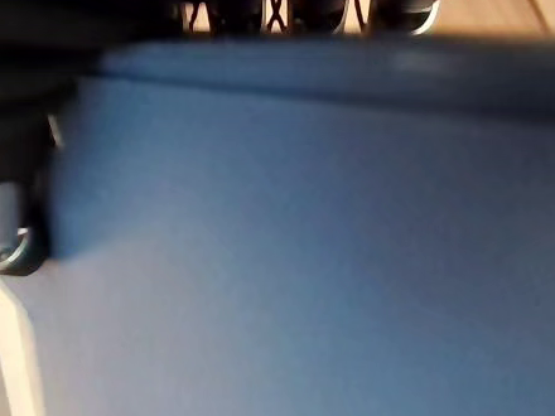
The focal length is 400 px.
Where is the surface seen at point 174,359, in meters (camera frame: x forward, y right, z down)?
(0.079, -0.021, 0.031)

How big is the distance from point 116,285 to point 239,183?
4.2 cm

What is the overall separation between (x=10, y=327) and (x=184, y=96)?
0.119 m

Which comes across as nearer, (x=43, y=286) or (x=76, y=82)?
(x=76, y=82)

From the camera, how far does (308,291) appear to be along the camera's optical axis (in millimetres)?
61

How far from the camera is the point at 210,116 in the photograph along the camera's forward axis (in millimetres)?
63

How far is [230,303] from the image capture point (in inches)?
2.69

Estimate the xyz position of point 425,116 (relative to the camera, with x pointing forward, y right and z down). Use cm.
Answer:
(5.0, 1.7, -1.1)

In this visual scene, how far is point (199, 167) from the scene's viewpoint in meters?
0.066

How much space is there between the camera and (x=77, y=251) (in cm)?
9.0

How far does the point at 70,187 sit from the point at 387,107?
0.069 m

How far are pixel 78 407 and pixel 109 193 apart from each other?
72 mm

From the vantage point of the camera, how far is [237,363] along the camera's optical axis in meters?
0.070

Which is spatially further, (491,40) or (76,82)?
(76,82)

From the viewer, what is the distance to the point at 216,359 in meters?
0.073

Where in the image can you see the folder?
[341, 306]

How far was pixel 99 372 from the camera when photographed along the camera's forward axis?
0.097 metres

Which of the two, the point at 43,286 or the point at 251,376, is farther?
the point at 43,286
